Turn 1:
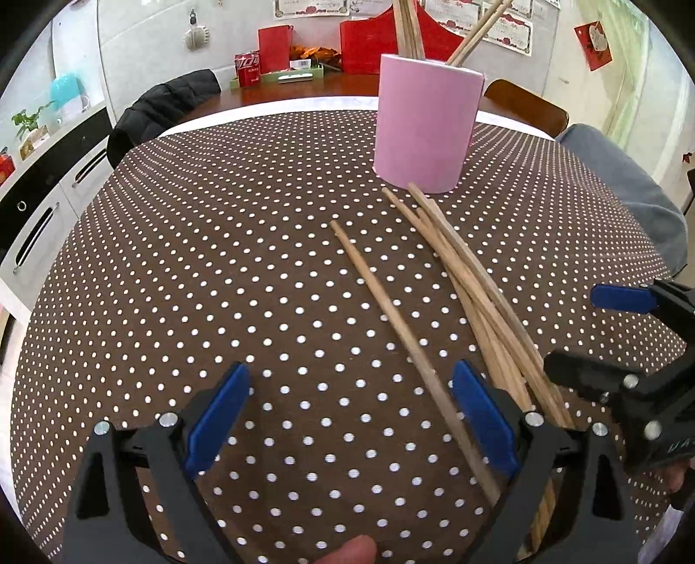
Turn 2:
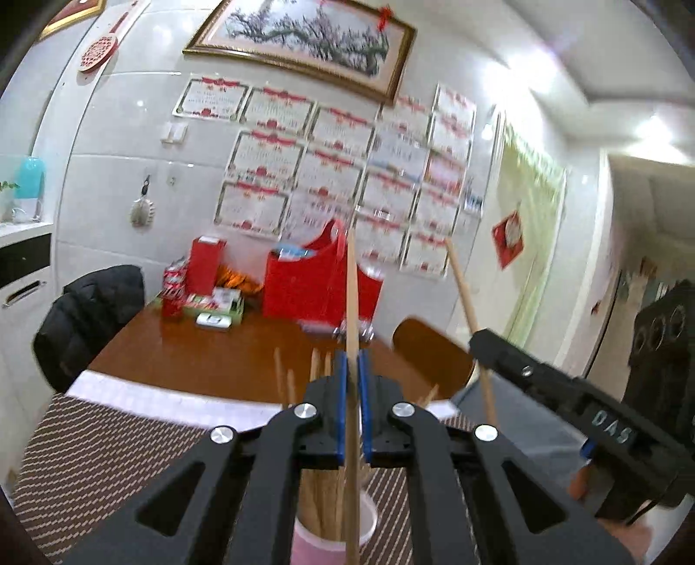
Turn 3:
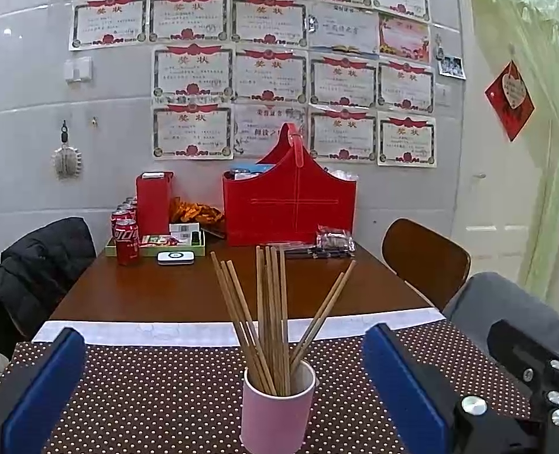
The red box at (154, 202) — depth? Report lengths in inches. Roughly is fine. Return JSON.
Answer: {"estimate_in": 42}
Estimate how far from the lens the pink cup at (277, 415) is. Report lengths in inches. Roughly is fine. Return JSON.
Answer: {"estimate_in": 14}
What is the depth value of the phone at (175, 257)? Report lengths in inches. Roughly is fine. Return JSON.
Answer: {"estimate_in": 37}
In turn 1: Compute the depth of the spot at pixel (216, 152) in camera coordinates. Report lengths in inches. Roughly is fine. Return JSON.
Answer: {"estimate_in": 10}
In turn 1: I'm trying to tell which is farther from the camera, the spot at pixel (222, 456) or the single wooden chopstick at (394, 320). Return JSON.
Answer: {"estimate": "single wooden chopstick at (394, 320)"}
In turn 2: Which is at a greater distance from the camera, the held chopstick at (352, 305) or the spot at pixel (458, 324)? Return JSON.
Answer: {"estimate": "spot at pixel (458, 324)"}
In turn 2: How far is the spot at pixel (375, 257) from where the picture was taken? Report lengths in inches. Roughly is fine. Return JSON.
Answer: {"estimate_in": 46}
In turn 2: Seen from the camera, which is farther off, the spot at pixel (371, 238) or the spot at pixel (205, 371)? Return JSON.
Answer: {"estimate": "spot at pixel (371, 238)"}
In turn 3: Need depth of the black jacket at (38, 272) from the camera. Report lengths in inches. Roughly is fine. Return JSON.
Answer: {"estimate_in": 28}
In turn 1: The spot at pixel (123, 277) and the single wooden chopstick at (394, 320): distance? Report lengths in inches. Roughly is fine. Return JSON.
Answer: {"estimate_in": 8}
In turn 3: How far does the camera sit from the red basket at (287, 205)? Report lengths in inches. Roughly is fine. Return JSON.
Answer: {"estimate_in": 44}
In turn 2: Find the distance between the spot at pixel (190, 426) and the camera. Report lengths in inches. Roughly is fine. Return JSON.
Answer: {"estimate_in": 13}
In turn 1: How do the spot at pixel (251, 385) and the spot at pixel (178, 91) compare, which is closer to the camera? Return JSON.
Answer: {"estimate": "spot at pixel (251, 385)"}
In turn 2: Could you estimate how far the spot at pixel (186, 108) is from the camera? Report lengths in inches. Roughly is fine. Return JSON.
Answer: {"estimate_in": 28}
